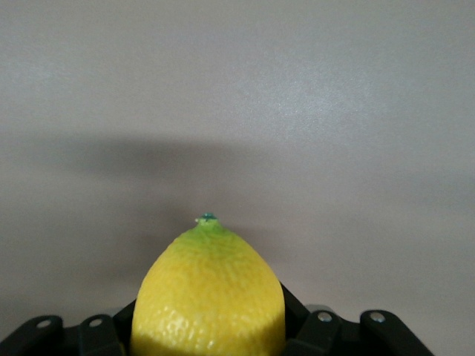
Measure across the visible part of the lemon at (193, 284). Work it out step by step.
Physical size ≈ 5.3 cm
Endpoints: (142, 284), (280, 284)
Apparent size = 280 − 142 = 138 px
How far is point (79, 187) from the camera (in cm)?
24.8
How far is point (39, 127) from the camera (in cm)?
23.9
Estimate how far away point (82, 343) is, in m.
0.094
